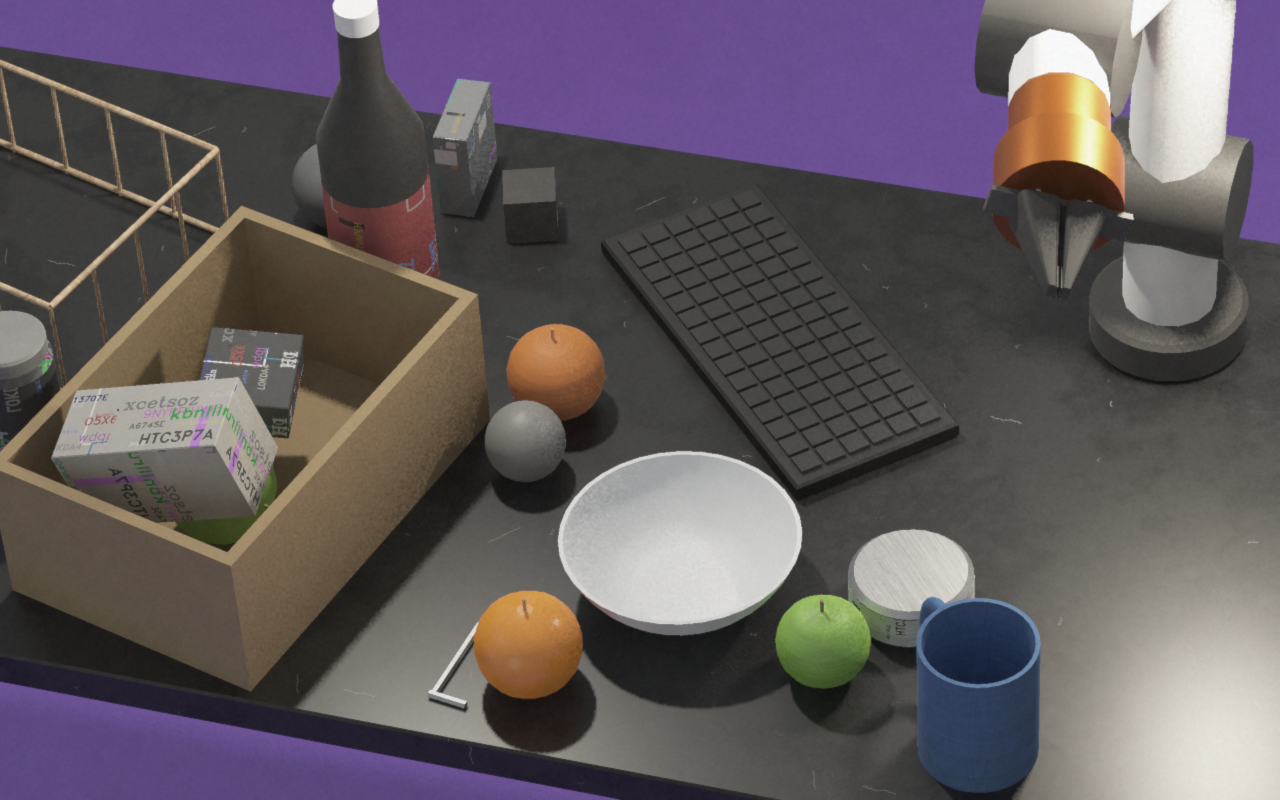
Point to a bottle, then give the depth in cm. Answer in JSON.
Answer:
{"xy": [374, 153], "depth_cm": 317.9}

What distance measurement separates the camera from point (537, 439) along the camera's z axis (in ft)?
10.425

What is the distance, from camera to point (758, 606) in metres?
3.066

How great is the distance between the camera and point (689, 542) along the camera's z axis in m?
3.158

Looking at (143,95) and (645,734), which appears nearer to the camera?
(645,734)

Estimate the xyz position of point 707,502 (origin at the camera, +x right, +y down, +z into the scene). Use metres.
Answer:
(0.047, 0.071, 3.163)

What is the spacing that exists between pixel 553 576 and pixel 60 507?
34.1 centimetres

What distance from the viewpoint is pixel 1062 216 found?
2.932m

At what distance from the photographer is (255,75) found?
4964 millimetres

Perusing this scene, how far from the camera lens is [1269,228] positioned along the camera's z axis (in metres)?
4.702

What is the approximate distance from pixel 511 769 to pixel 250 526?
0.865 ft

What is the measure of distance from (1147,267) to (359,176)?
0.555 meters

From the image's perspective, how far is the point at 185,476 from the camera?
10.035ft

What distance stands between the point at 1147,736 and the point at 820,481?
31.7 centimetres

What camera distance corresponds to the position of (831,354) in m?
3.272

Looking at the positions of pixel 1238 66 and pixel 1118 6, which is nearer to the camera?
pixel 1118 6

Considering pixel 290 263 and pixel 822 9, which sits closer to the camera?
pixel 290 263

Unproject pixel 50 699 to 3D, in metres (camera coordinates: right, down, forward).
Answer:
(-0.553, 0.281, 4.304)

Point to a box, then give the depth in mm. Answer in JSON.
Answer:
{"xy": [259, 370], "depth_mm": 3165}
